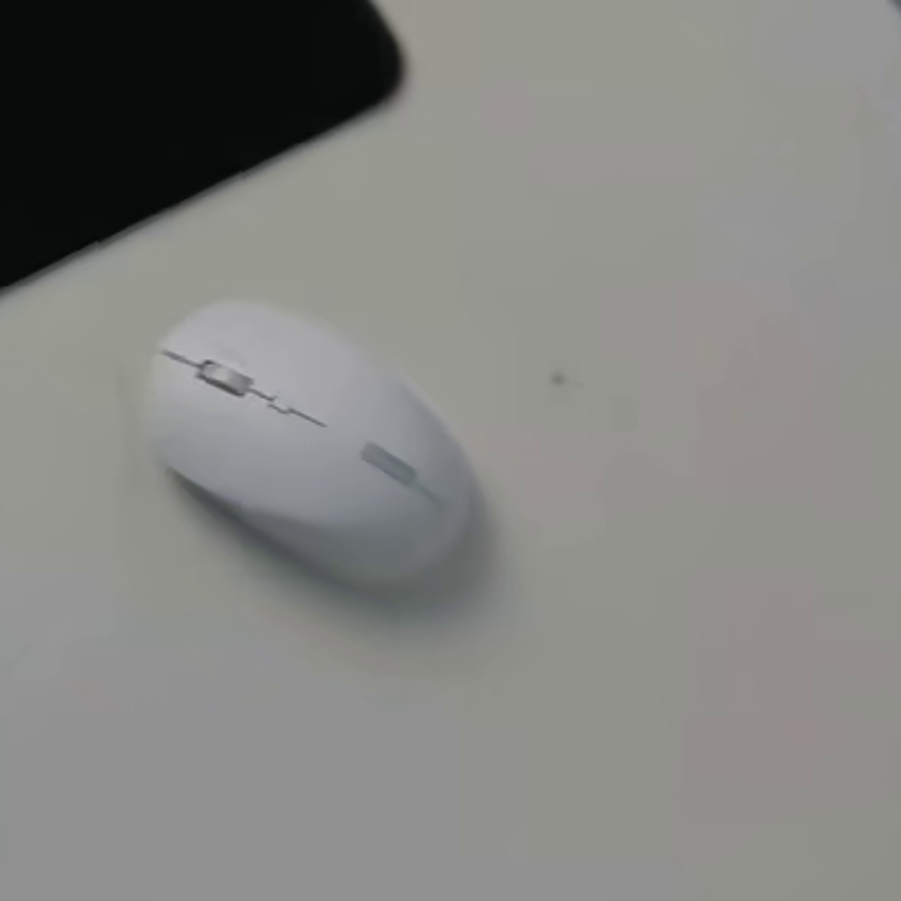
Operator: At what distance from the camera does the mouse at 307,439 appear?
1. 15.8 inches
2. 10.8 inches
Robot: 1.
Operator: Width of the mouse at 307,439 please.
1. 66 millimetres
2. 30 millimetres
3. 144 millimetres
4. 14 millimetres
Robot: 1.
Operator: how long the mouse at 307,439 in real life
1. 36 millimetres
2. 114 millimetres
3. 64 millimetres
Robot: 2.
